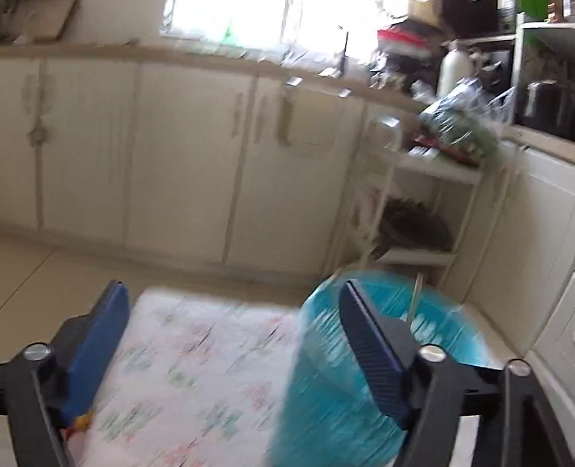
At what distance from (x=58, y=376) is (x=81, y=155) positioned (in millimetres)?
1130

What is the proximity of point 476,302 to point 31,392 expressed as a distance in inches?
43.36

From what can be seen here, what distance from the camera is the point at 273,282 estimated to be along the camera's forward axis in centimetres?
126.7

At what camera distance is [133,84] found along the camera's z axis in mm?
890

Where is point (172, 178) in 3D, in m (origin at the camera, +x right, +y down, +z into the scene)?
(-0.372, -0.178, 1.040)

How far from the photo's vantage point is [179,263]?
1181 mm

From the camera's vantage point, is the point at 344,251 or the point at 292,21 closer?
the point at 344,251

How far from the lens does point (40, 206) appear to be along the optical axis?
1.00 meters

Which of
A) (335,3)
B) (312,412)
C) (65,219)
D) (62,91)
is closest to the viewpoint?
(312,412)

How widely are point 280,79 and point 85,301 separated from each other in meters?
0.93

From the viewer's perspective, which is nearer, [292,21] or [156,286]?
[156,286]

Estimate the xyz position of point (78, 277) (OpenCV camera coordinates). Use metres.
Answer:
(-0.711, 0.172, 0.995)

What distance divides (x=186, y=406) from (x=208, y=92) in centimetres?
90.6

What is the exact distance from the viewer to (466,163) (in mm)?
885

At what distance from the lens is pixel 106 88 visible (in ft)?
2.88

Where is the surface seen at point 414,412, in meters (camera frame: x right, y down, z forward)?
(0.031, 0.042, 0.066)

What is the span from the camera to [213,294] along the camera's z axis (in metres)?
1.14

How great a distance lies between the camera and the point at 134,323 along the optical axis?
0.35 m

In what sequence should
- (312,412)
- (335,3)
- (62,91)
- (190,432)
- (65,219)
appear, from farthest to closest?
(335,3) → (65,219) → (62,91) → (190,432) → (312,412)

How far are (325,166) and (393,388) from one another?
1.05 m

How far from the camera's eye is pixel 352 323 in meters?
0.11

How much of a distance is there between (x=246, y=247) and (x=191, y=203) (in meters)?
0.25

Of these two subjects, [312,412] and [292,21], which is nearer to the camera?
[312,412]
